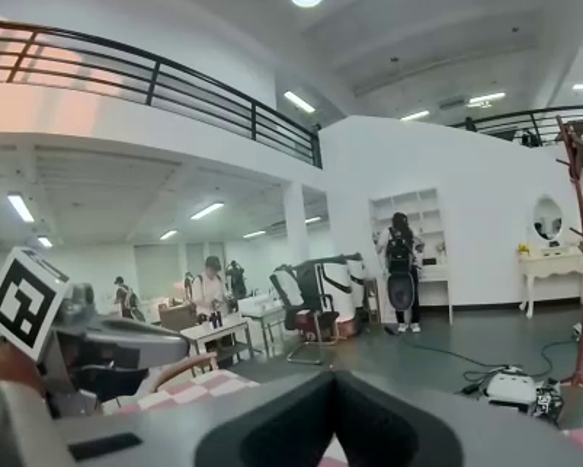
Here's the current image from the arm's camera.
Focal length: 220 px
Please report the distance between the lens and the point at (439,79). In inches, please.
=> The depth is 192.0in.
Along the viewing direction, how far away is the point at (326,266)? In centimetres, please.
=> I'd say 272.8cm.
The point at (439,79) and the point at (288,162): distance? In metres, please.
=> About 5.497m apart.
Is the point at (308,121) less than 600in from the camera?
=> Yes
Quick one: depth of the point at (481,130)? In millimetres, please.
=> Its depth is about 3893mm.
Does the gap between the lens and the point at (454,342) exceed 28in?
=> Yes
